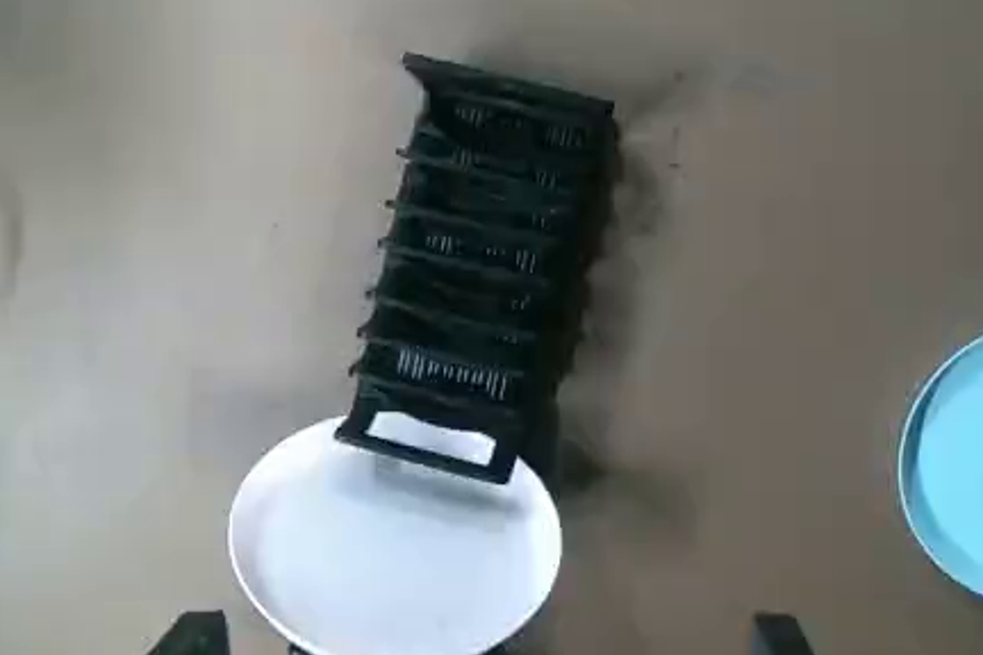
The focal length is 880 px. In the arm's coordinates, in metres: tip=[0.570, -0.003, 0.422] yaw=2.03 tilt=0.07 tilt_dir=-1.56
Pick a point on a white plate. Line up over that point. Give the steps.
White plate: at (387, 565)
Going straight down, the gripper lands at: (572, 341)
Error right in the image ≈ -0.101 m
Error up in the image ≈ -0.115 m
Image right, in the arm's axes = (cos(yaw), sin(yaw)) = (cos(2.03), sin(2.03)) = (-0.443, 0.896)
Image up, in the arm's axes = (-sin(yaw), cos(yaw)) = (-0.896, -0.443)
Move = error right × image right + error up × image up = -0.101 × (-0.443, 0.896) + (-0.115) × (-0.896, -0.443) = (0.148, -0.040) m
New position = tip + move = (0.570, -0.003) + (0.148, -0.040) = (0.718, -0.043) m
Distance to move = √(0.148² + (-0.040)²) = 0.153 m
Lined up before moving (within 0.02 m)? 0.153 ≥ 0.02, so no
